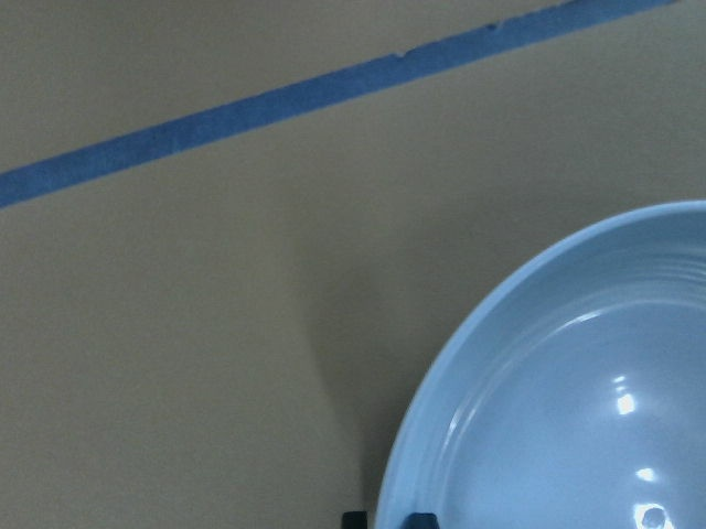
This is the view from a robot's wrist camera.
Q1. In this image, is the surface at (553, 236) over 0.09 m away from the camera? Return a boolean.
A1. True

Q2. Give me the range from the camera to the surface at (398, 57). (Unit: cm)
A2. 16.2

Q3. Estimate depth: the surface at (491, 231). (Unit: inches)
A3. 6.6

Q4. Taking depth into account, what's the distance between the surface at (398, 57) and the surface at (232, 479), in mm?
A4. 143

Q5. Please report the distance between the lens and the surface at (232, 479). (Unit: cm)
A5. 16.0

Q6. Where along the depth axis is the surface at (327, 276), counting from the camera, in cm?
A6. 16.2

